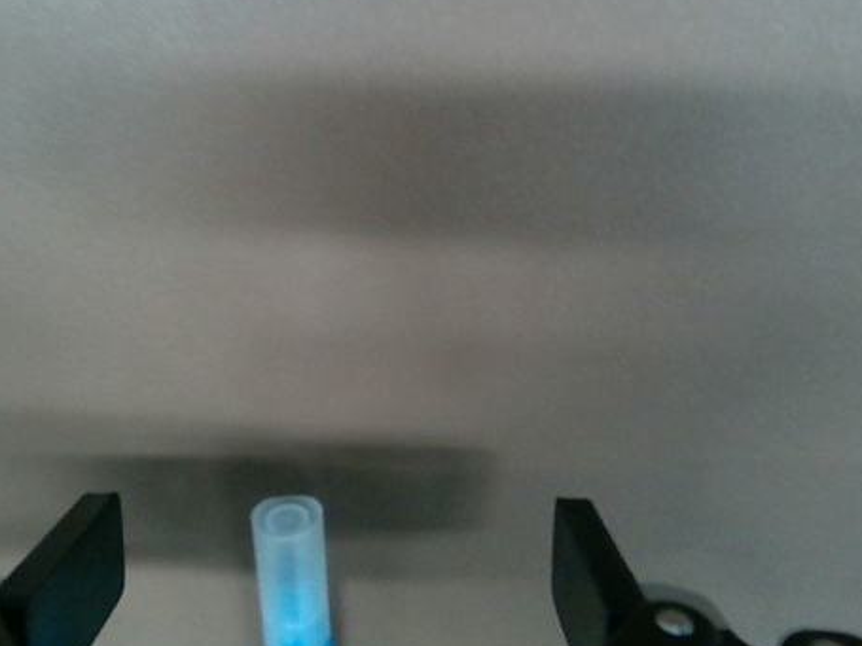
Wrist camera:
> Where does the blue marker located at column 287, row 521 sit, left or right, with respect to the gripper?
left
